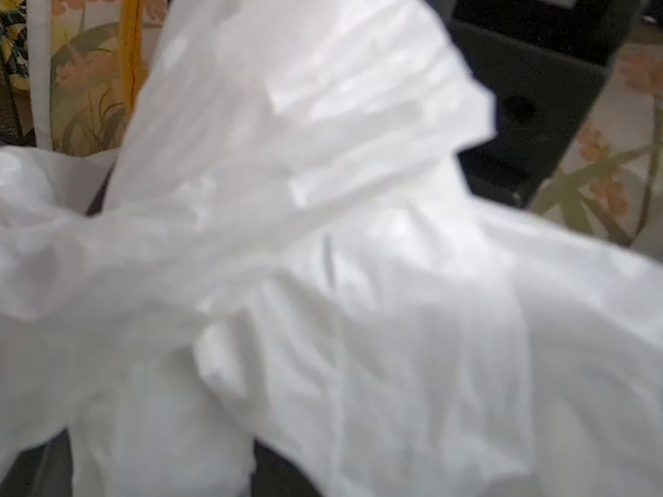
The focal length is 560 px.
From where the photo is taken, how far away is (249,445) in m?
0.086

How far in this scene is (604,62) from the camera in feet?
0.396

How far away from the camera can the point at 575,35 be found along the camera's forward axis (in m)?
0.121

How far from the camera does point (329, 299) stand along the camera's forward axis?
0.074m

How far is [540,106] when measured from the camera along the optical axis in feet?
0.414

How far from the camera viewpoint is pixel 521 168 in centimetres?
13.8

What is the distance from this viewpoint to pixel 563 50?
12.3 centimetres

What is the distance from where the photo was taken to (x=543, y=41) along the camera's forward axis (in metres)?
0.122
